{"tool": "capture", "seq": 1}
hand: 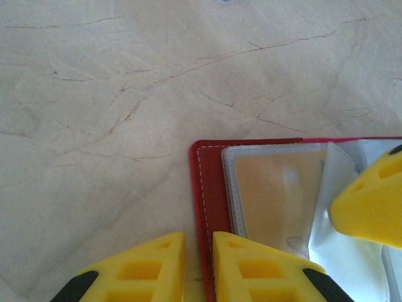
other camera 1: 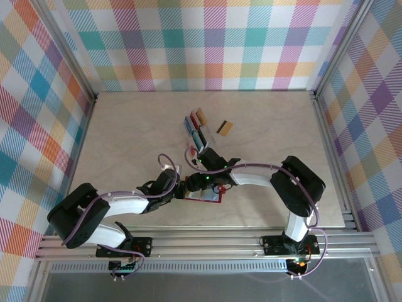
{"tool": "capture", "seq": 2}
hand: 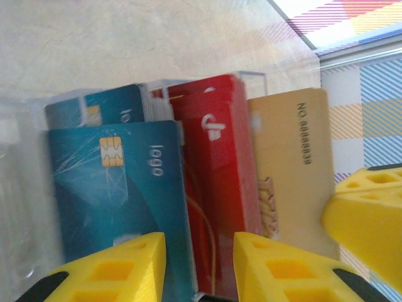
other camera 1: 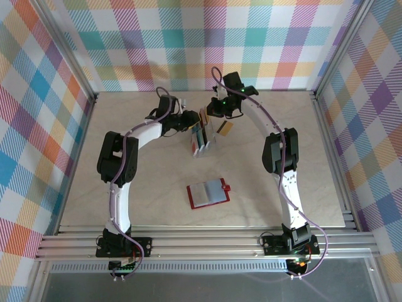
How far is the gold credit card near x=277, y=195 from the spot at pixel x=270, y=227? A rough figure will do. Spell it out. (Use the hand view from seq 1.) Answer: Fourteen millimetres.
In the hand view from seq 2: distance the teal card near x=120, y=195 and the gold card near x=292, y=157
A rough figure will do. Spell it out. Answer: Seventy-one millimetres.
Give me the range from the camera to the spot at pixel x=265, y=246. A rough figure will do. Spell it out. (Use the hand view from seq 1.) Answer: Seventy-five millimetres.
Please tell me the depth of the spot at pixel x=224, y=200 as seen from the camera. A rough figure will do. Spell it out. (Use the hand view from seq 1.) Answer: One hundred four millimetres.
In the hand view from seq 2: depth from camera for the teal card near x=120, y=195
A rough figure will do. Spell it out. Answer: Ninety-six millimetres.
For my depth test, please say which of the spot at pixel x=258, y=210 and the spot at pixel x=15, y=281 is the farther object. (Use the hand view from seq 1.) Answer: The spot at pixel x=258, y=210.
